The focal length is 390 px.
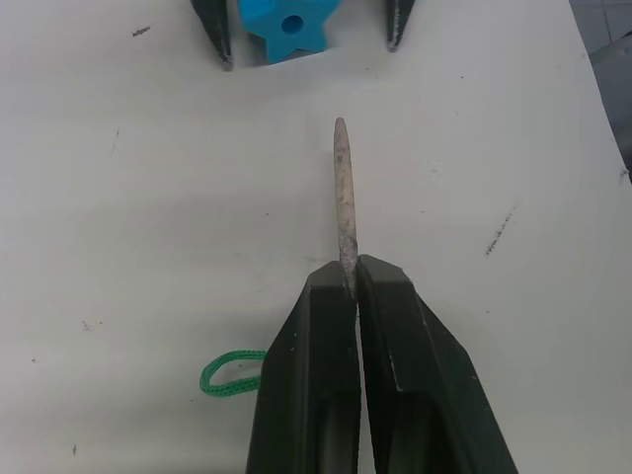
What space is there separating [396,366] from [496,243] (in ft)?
0.23

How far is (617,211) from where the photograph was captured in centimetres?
11.5

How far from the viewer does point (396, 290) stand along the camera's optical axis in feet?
0.25

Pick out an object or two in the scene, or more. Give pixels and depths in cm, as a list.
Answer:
- blue block [287,25]: 13.1 cm

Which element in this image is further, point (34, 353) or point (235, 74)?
point (235, 74)

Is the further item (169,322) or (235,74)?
(235,74)

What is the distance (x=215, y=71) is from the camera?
14.2 cm

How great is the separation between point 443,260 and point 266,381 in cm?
7.0

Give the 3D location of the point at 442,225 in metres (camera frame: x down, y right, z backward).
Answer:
(-0.003, 0.038, -0.118)

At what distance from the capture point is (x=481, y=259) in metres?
0.11

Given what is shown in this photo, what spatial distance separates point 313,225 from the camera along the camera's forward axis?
0.12 metres

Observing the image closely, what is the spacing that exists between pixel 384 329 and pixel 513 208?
0.07m

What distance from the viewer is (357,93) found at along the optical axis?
134mm

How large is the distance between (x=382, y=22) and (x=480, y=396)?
13.4cm

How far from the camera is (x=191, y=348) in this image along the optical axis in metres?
0.11

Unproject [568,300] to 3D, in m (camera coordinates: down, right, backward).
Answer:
(0.018, 0.071, -0.108)

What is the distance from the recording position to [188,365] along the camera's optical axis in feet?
0.36
